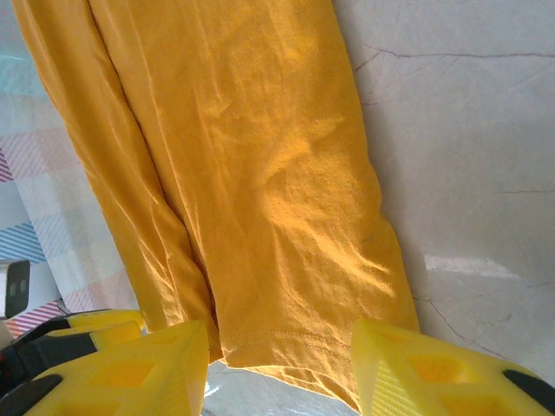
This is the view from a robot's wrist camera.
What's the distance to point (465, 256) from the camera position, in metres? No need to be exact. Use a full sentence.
The estimated depth of point (465, 256) from the camera is 0.11 meters.

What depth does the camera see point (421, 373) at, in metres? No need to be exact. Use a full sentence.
The camera is separated from point (421, 373) by 0.07 meters.

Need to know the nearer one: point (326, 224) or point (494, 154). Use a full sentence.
In the comparison between point (326, 224) and point (494, 154), the closer to the camera is point (494, 154).

